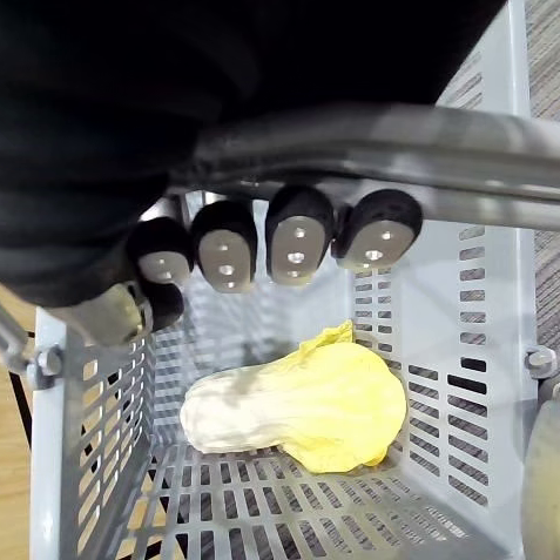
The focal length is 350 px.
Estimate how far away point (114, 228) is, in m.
0.065
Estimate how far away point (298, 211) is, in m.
0.079
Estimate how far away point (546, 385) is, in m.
0.172
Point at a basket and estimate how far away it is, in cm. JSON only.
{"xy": [121, 488], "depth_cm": 24.1}
